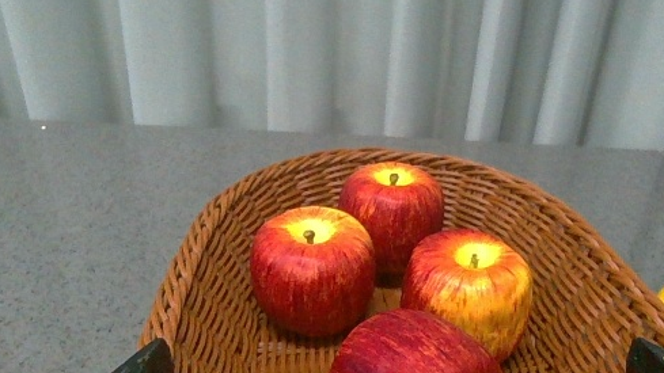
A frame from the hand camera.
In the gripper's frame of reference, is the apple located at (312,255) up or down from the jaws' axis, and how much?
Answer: down 3.2 in
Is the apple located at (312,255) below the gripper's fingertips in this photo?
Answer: no
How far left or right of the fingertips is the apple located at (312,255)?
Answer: left 0.9 in
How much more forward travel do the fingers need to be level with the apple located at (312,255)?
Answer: 6.2 in
